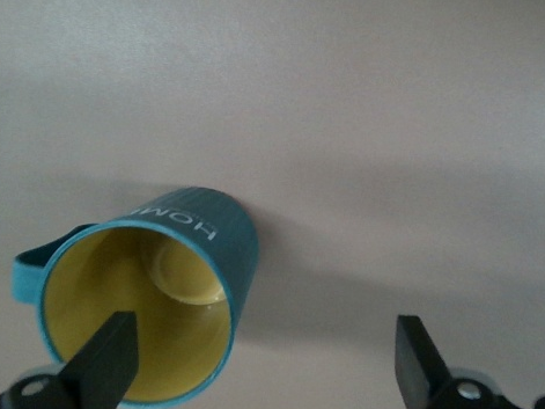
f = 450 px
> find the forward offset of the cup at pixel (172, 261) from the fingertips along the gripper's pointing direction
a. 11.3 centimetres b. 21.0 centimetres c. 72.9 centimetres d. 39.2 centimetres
a
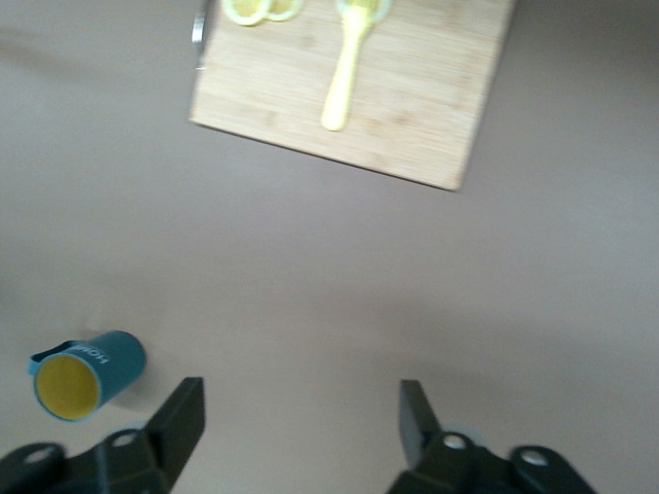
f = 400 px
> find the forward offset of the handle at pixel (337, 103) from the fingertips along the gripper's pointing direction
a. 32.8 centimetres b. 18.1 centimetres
a
